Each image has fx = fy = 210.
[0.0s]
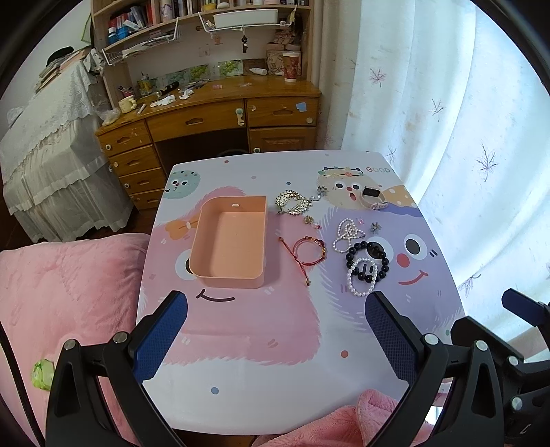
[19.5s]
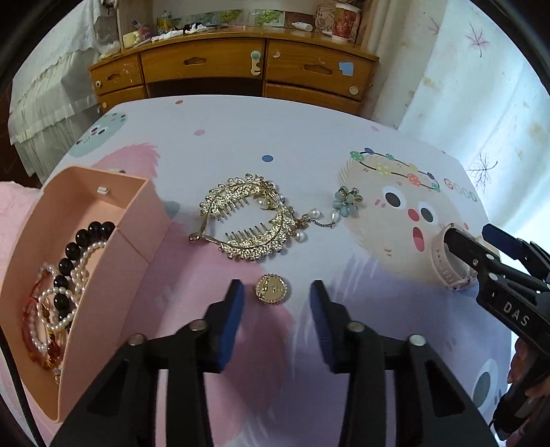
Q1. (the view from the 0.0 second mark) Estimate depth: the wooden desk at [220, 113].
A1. Looks like 33in.

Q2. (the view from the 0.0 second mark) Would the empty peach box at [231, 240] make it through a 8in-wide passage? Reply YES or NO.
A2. YES

